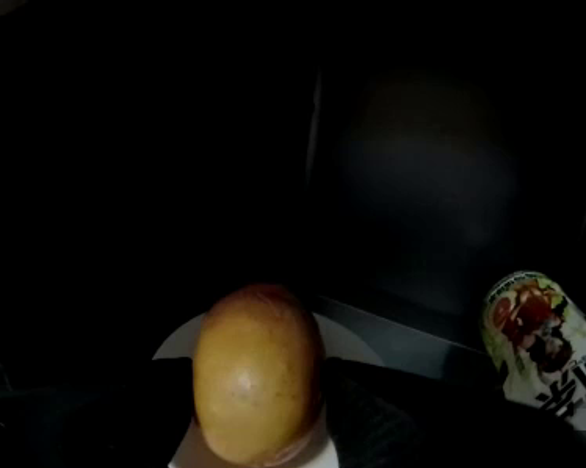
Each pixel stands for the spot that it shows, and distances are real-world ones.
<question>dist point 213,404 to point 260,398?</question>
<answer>approximately 19 millimetres</answer>
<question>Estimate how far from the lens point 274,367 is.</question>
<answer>approximately 83 millimetres</answer>
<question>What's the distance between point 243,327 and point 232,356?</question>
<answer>approximately 12 millimetres</answer>
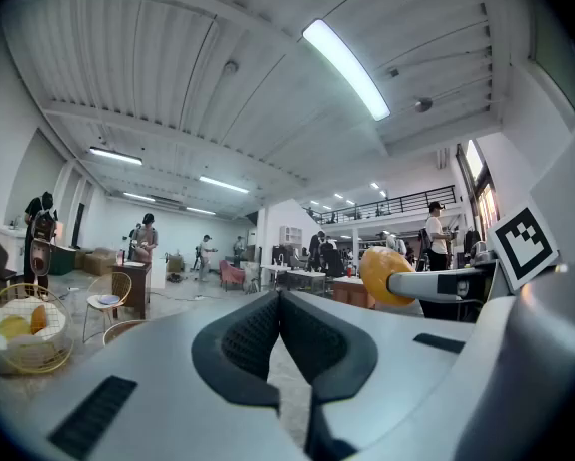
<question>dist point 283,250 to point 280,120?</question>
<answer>approximately 3310 millimetres</answer>
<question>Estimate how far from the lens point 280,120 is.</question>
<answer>approximately 1722 millimetres</answer>
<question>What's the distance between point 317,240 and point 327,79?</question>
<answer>approximately 4735 millimetres</answer>
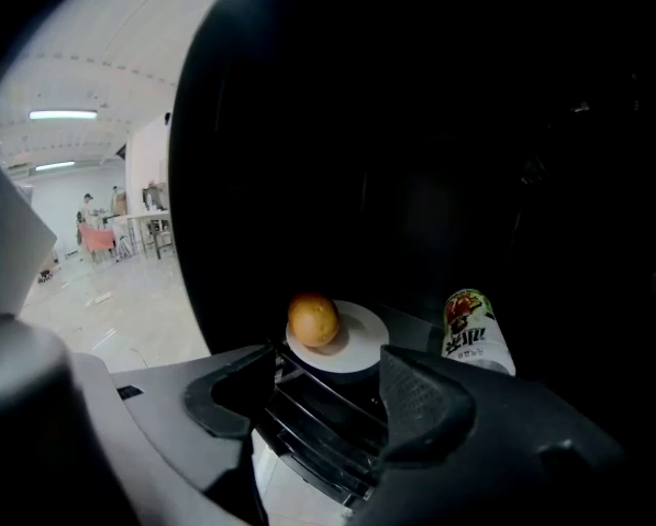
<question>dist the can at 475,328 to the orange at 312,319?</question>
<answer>approximately 194 millimetres</answer>
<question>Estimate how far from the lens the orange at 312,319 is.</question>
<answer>approximately 189 millimetres</answer>
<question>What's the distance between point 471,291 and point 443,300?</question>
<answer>approximately 67 millimetres</answer>
